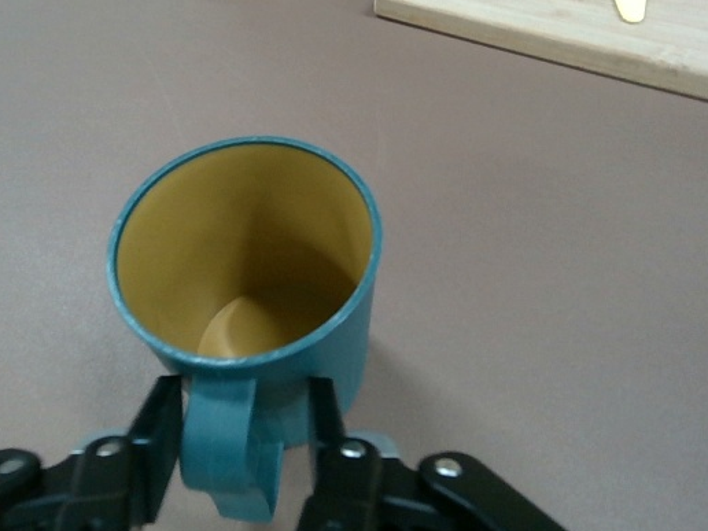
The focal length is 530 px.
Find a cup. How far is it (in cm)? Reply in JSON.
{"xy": [246, 247], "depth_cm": 22.2}
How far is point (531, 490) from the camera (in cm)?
19.5
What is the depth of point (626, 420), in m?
0.21
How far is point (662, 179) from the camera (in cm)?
27.5
